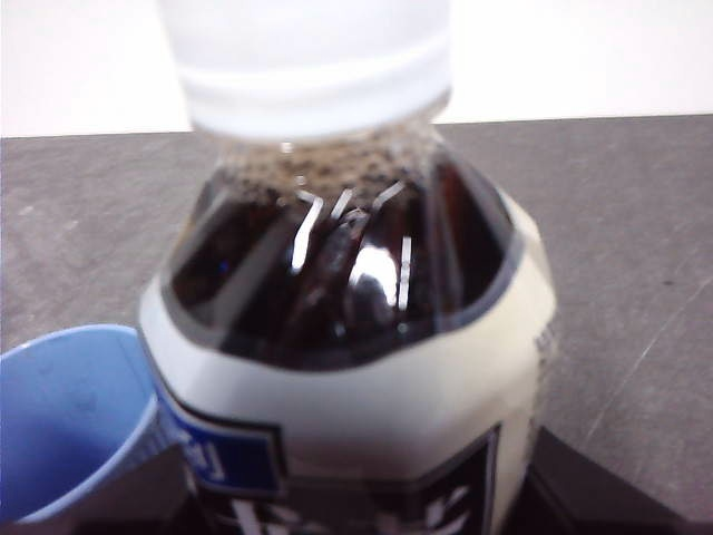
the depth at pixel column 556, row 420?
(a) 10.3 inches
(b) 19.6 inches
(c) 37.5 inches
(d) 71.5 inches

(a)

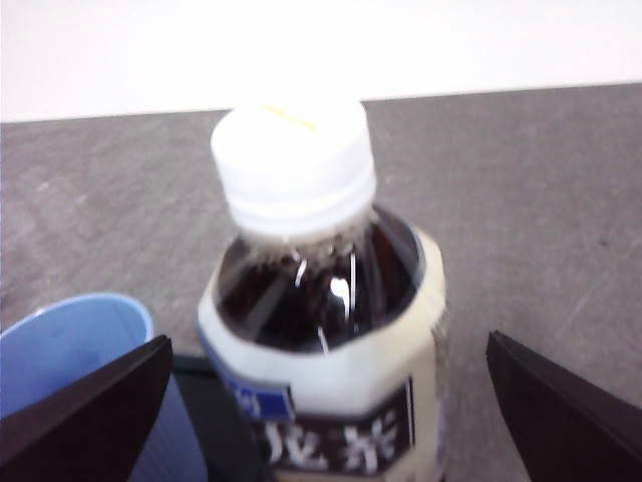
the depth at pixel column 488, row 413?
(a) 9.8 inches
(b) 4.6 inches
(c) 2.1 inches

(a)

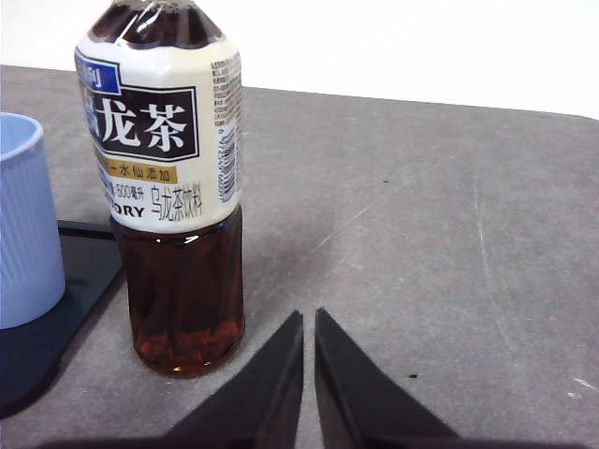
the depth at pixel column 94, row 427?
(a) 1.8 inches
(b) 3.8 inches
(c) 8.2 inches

(c)

